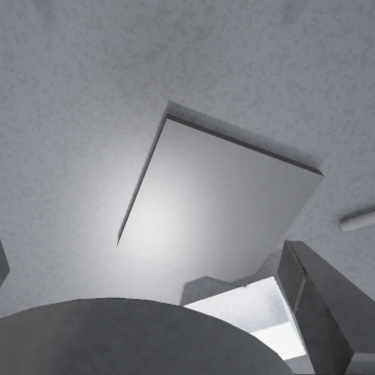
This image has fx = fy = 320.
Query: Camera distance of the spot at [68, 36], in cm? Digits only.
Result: 16.7
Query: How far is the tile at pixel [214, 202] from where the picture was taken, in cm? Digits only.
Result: 21.3
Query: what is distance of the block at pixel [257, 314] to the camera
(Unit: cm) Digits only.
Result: 24.0
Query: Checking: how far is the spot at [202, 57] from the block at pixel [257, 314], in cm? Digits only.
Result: 18.1
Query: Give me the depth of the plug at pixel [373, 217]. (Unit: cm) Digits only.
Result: 22.8
